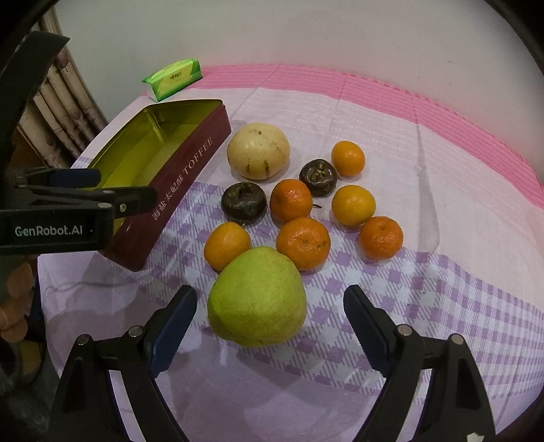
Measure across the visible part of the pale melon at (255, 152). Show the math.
Real size ≈ 6.5 cm
Edge pixels: (226, 152), (290, 152)
Apparent size = 290 - 226 = 64 px
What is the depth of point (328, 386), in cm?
12.6
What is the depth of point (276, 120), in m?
0.275
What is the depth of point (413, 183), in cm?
20.4
